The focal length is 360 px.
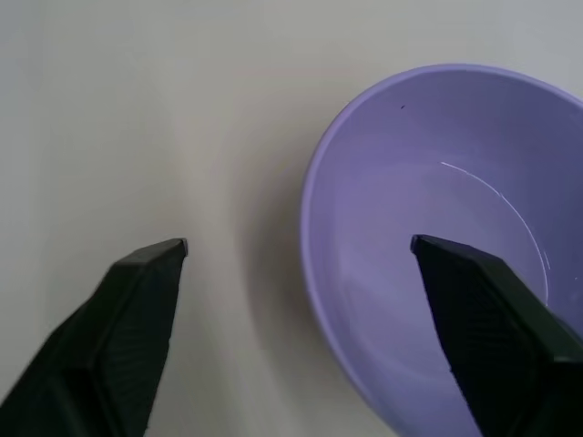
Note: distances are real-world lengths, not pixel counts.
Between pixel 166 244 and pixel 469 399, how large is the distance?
8.0 cm

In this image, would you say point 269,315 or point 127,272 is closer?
point 127,272

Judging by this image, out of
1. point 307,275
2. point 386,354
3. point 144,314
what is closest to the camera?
point 144,314

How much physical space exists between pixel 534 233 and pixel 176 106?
0.18 meters

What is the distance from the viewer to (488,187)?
6.57 inches

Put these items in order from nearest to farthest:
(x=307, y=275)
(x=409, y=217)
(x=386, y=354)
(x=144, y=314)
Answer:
(x=144, y=314) → (x=307, y=275) → (x=386, y=354) → (x=409, y=217)

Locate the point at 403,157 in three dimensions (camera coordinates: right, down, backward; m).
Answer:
(0.051, -0.026, -0.158)

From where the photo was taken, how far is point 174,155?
0.17 m

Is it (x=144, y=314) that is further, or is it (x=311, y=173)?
(x=311, y=173)

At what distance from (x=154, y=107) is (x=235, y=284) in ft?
0.31

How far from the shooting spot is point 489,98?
140 mm

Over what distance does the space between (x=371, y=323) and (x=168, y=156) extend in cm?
11.5

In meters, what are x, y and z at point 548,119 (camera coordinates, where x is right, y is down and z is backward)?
(0.104, -0.039, -0.141)

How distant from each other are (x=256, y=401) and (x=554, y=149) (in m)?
0.16

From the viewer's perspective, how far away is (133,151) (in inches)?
6.50

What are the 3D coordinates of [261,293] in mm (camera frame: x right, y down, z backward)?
(-10, 31, -149)

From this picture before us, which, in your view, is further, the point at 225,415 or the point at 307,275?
the point at 225,415

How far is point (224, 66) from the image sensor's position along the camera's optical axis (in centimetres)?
18.5

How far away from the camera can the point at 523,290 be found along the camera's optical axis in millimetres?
66

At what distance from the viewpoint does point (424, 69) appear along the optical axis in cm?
12.0

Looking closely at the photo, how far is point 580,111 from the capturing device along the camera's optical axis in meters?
0.13

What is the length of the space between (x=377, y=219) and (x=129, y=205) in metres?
0.11

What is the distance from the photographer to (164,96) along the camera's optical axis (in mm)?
176
